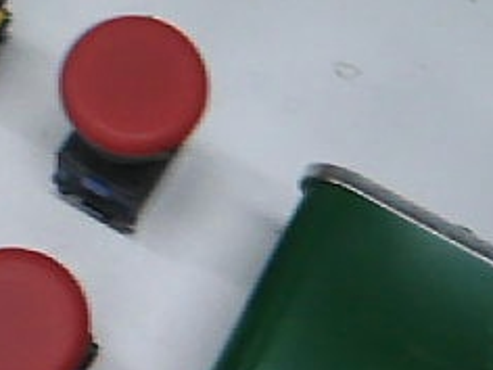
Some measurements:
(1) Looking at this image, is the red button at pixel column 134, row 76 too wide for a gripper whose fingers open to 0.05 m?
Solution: No
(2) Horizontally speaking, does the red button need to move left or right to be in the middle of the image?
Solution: Right
